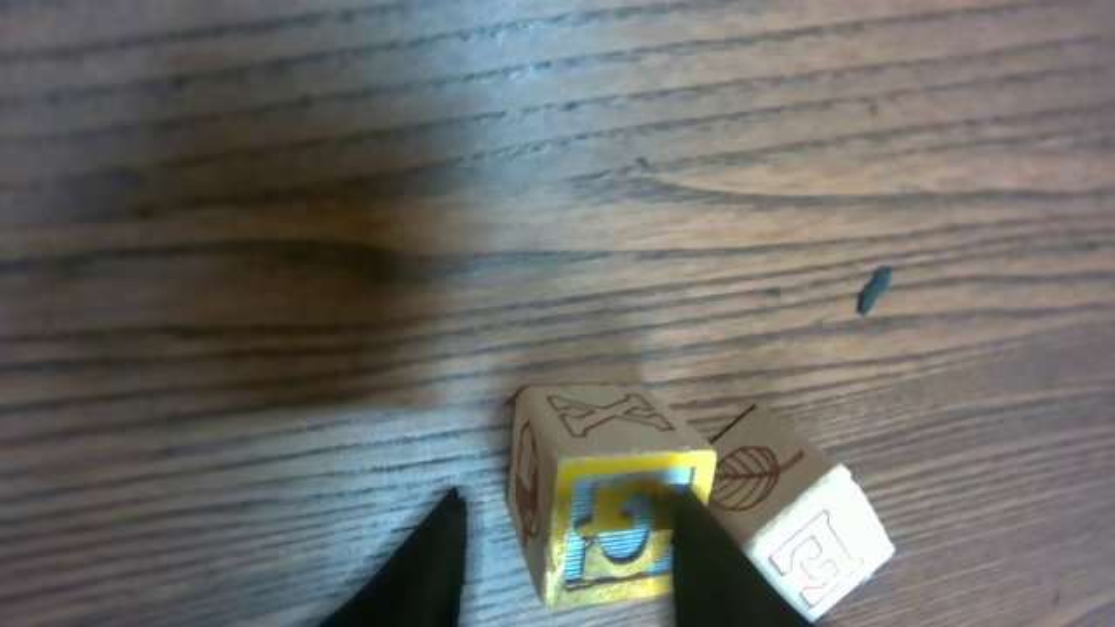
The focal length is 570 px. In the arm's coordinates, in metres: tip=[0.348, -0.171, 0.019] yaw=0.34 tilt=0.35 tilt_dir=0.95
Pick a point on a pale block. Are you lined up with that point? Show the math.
Pale block: pixel (791, 507)
Where the gripper would land: (553, 514)
Offset right in the image ≈ 0.049 m
Offset up in the image ≈ -0.008 m
Image right, in the arm's axes = (cos(yaw), sin(yaw)) = (cos(0.34), sin(0.34)) = (0.943, 0.333)
Image up, in the arm's axes = (-sin(yaw), cos(yaw)) = (-0.333, 0.943)
Move = offset right × image right + offset up × image up = 0.049 × (0.943, 0.333) + (-0.008) × (-0.333, 0.943) = (0.049, 0.009) m
Goal = tip + move = (0.348, -0.171) + (0.049, 0.009) = (0.397, -0.162) m
Length of the move = √(0.049² + 0.009²) = 0.050 m
Lined up (within 0.02 m)? 0.050 ≥ 0.02, so no
